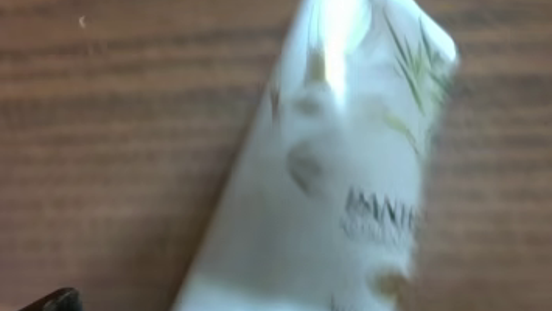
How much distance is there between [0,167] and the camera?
0.592 ft

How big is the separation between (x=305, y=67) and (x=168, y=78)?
4.9cm

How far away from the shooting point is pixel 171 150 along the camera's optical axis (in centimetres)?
17.7

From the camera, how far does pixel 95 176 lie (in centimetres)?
17.8

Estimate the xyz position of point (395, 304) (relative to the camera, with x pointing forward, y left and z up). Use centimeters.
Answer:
(16.8, -4.0, -5.0)

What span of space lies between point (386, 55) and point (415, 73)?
0.012 meters

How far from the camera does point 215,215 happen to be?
0.174 meters

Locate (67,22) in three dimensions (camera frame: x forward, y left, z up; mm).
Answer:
(183, 73, 47)

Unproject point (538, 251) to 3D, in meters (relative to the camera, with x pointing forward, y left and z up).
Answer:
(0.167, -0.091, -0.033)

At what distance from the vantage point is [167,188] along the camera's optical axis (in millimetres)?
176

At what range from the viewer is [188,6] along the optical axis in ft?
0.593

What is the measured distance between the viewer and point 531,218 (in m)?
0.168

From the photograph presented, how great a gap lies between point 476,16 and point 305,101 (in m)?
0.071

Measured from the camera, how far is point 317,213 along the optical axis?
6.44 inches

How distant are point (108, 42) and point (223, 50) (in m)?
0.040

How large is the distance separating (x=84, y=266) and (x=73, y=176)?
1.19 inches

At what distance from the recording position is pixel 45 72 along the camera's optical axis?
182mm

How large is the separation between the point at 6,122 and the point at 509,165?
17.4 centimetres
